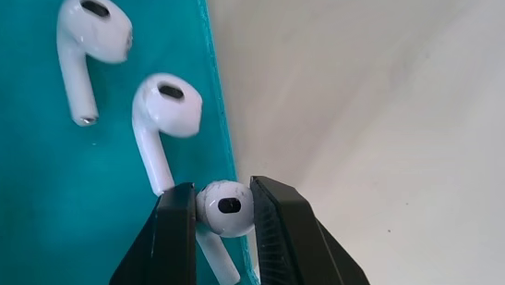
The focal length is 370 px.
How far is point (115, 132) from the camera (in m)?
0.126
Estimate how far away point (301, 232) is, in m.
0.070
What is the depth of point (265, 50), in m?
0.132
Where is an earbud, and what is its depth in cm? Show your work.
Pixel: (93, 27)
Endpoints: (59, 57), (126, 57)
Apparent size = 126 − 59 = 67 px
Real size ≈ 2.1 cm
Distance from the camera = focal length × real size / apparent size = 370 × 2.1 / 67 = 11.6 cm
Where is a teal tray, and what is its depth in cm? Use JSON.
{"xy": [34, 203], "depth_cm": 12.8}
